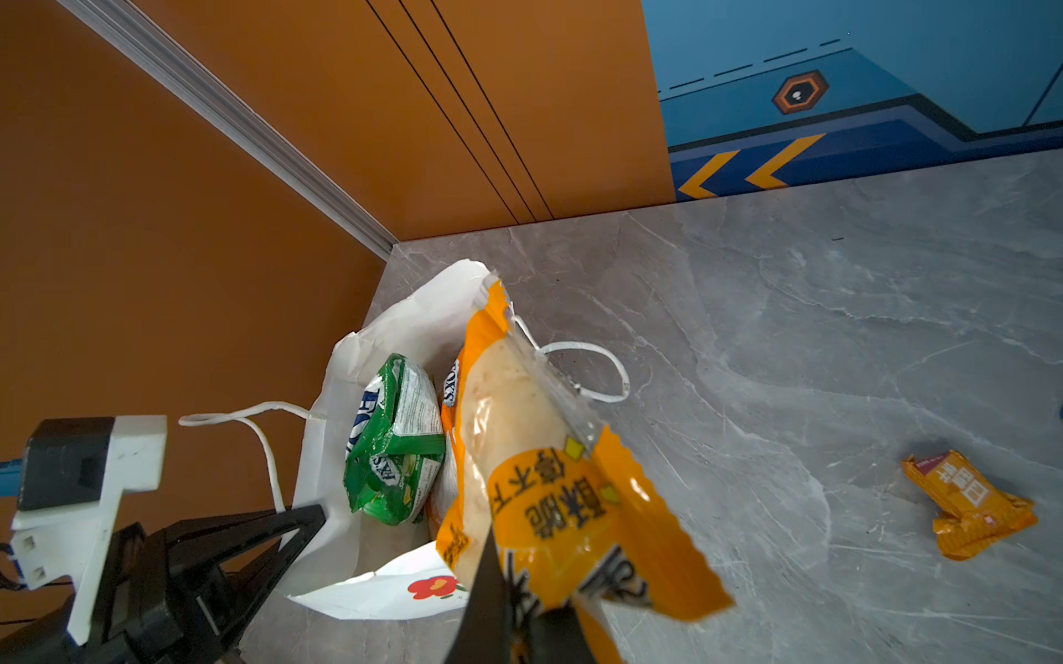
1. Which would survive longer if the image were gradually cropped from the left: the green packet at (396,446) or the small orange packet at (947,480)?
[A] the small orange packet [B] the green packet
A
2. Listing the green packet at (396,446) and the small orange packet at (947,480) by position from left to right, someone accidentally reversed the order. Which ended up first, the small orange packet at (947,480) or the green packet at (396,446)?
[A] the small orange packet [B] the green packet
A
